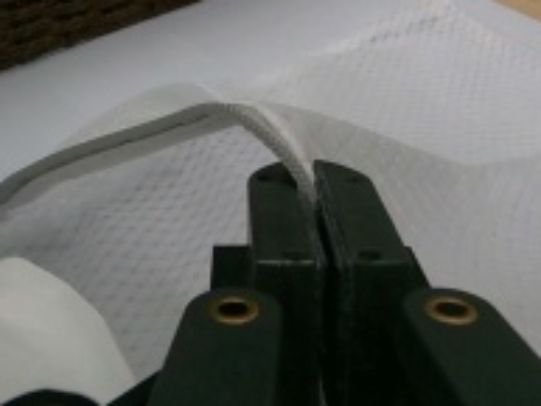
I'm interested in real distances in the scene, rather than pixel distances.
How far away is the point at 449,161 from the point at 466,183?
15mm

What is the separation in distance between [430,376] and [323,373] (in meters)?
0.03

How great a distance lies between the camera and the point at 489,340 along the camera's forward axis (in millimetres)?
66

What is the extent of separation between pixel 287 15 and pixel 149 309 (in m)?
0.22

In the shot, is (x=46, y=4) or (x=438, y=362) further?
(x=46, y=4)

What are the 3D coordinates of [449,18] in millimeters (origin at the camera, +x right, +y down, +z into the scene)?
(106, -110, 359)

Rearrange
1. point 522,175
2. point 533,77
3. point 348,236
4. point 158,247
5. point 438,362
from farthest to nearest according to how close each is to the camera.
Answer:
1. point 533,77
2. point 522,175
3. point 158,247
4. point 348,236
5. point 438,362

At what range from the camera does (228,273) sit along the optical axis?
0.09 meters

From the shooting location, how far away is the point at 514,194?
26.6 centimetres

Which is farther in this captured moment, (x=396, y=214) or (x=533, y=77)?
(x=533, y=77)

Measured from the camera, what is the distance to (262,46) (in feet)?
1.11

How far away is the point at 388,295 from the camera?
0.260ft

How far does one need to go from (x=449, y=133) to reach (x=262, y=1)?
0.15 meters

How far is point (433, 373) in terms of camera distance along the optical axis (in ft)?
0.21

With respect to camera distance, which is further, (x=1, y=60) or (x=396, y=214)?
(x=1, y=60)

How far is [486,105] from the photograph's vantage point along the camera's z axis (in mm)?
313

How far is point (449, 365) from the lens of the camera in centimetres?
6.2

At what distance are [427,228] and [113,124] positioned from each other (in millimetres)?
145

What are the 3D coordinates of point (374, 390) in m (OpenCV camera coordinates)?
(0.013, 0.024, 0.081)

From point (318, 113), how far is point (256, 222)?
0.703ft

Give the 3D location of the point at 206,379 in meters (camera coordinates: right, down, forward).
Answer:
(-0.006, 0.017, 0.060)

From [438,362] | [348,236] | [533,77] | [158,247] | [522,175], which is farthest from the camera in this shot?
[533,77]

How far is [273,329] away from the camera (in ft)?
0.22
